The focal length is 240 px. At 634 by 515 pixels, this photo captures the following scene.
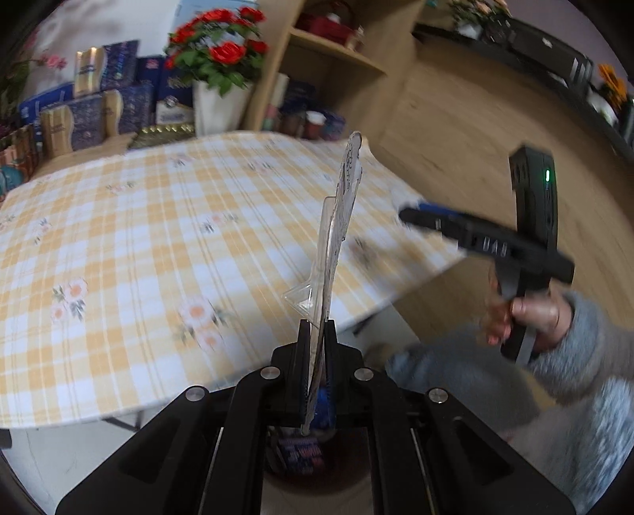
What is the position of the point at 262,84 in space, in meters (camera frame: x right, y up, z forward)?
(-0.147, 0.497, 0.532)

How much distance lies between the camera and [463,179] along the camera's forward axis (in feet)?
2.207

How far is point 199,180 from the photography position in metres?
0.410

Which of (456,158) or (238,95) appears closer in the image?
(238,95)

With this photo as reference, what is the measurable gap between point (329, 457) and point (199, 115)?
892 millimetres

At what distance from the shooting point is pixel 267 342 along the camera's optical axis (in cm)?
24.6

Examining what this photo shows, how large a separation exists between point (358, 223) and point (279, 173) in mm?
210

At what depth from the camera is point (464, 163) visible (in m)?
0.655

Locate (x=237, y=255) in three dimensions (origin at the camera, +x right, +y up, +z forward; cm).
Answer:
(-10.5, 1.0, 31.5)

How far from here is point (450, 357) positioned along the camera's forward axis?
1.211ft

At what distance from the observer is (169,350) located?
200 mm

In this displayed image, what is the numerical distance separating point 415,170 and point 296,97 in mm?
567

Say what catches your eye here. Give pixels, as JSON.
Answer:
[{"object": "flat printed blister card", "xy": [340, 222]}]

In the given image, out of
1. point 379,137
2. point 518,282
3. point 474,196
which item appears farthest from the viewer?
point 379,137

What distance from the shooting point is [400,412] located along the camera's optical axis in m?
0.057

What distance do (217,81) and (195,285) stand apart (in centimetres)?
47.6

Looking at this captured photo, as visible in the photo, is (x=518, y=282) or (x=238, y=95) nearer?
(x=518, y=282)

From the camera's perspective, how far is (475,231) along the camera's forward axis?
5.76 inches
